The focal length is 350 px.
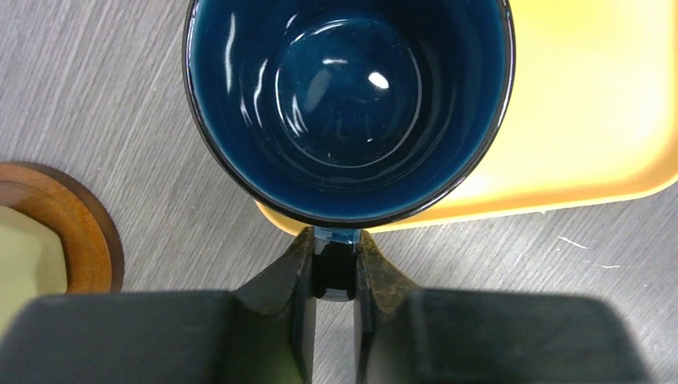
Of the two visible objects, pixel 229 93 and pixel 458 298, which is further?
pixel 229 93

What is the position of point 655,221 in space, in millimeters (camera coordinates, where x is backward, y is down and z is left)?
(-184, 14, -170)

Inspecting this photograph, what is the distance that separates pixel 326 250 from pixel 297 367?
0.049 metres

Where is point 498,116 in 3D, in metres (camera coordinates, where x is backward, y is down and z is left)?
(-0.095, -0.022, -0.044)

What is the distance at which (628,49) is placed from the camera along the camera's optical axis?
166mm

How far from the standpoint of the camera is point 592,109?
0.172m

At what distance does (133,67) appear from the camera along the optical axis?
0.587 feet

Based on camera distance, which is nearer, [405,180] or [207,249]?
[405,180]

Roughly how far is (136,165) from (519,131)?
0.204m

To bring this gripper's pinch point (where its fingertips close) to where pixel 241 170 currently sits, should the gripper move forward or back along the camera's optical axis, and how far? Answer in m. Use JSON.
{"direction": "back", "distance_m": 0.051}

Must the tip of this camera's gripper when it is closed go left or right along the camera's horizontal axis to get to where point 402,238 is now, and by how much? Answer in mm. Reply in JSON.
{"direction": "right", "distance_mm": 38}

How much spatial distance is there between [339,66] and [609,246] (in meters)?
0.175

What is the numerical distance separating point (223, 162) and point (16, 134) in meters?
0.172

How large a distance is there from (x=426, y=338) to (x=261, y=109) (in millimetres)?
122

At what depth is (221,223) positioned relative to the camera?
193 mm

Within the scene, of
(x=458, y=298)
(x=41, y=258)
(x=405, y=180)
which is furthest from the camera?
(x=41, y=258)

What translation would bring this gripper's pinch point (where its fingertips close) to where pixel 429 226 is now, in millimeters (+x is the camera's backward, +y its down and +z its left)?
(-39, 0, -52)

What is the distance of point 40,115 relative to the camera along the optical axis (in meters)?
0.185

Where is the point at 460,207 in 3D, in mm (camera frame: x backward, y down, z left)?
(-181, 7, -64)

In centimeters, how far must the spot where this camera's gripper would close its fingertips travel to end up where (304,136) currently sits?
4.5

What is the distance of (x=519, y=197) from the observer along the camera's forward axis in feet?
0.589

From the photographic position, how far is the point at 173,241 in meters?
0.196

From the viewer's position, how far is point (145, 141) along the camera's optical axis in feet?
0.609

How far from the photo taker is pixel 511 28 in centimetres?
9.2

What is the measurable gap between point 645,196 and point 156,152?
0.252 meters

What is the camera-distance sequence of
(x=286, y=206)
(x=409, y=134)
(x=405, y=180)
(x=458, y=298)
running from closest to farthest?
1. (x=458, y=298)
2. (x=286, y=206)
3. (x=405, y=180)
4. (x=409, y=134)

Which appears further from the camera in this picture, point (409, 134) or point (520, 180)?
point (520, 180)
